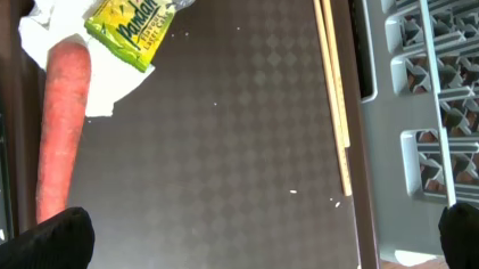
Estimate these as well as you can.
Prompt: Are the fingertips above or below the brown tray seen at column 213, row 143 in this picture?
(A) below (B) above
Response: A

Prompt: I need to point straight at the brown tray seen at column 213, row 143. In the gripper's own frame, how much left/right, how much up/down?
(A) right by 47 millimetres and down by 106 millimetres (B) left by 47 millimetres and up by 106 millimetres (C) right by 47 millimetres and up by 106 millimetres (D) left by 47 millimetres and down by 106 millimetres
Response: D

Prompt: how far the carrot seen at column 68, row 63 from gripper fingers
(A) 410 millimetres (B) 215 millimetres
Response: B

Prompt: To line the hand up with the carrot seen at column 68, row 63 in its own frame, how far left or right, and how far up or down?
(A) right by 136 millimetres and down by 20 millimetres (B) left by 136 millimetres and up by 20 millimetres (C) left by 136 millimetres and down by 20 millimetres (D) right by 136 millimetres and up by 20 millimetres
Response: C

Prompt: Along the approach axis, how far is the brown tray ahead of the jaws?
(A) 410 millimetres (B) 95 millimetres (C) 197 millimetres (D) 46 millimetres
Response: C

